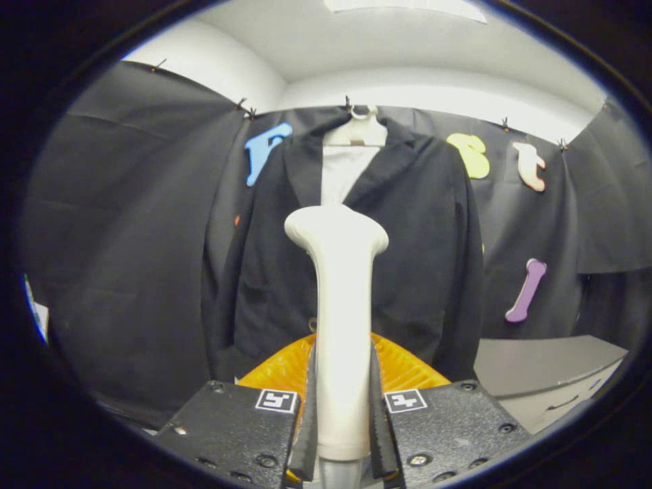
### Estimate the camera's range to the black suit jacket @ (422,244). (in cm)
Roughly 30.3 centimeters from the viewpoint.

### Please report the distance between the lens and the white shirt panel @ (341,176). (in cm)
Approximately 36.8 centimeters.

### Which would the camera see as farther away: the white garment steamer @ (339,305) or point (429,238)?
Point (429,238) is further.

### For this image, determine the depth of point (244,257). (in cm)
38.1 centimeters.

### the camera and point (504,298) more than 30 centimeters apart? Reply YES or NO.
YES.

